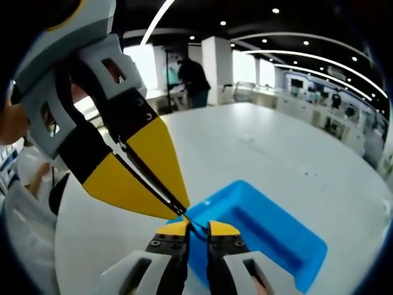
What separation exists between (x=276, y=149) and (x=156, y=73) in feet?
12.107

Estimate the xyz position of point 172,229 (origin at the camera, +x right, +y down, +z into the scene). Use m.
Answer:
(-0.019, 0.054, 0.084)

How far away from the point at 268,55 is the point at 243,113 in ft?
16.146

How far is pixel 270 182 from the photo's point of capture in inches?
9.43

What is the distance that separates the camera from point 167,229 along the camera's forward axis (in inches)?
3.20

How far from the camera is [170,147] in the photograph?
62 mm

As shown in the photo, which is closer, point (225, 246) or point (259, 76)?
point (225, 246)

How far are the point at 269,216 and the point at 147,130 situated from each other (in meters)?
0.173

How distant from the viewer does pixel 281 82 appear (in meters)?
3.892

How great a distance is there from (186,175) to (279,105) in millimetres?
2528

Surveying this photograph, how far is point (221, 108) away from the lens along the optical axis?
77.8 centimetres

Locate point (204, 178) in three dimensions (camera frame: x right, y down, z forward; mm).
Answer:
(12, 47, 264)

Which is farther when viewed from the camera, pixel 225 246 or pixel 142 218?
pixel 142 218

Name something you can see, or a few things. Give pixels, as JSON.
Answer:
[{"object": "tweezers", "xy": [197, 229]}]

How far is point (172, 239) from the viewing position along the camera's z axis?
7.1cm

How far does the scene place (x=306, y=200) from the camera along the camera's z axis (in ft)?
0.603

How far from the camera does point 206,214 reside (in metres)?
0.165
